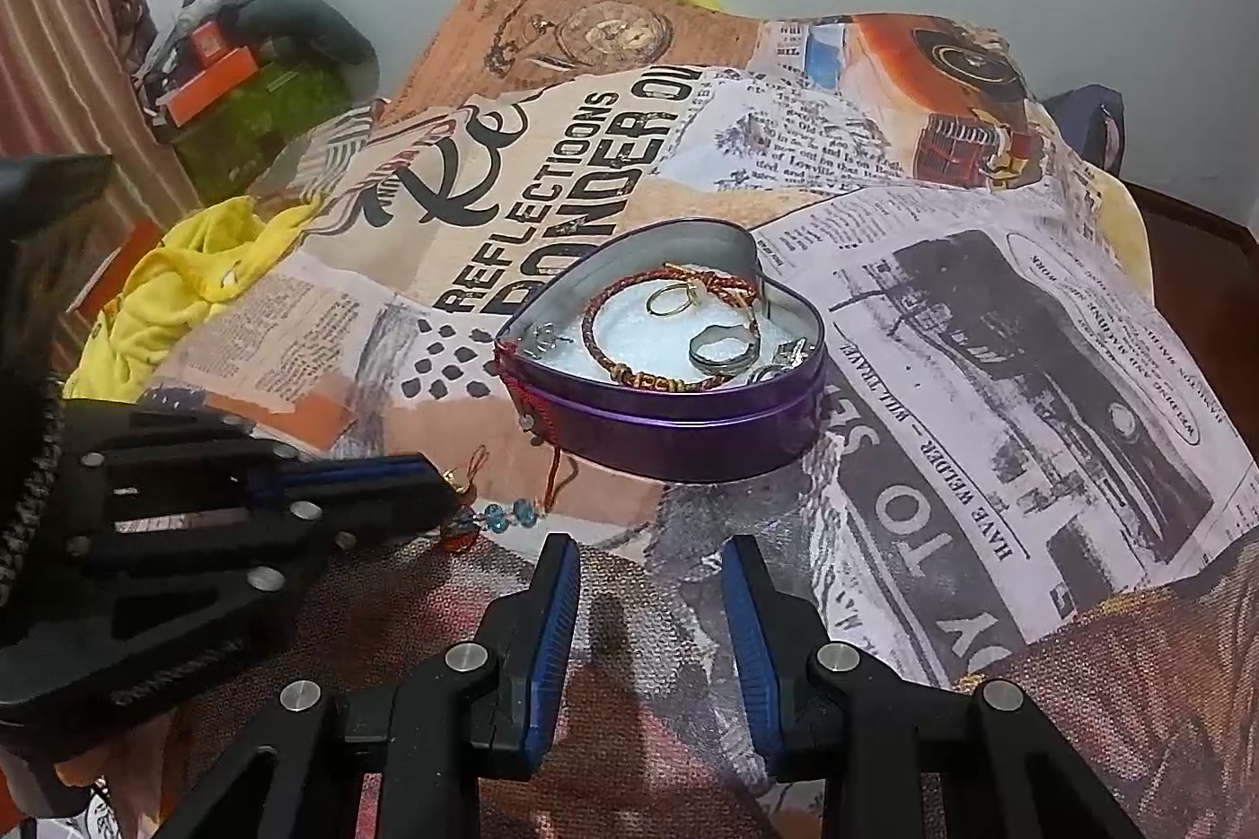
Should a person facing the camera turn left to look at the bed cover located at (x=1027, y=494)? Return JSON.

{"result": "yes"}

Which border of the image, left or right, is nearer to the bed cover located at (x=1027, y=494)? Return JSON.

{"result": "right"}

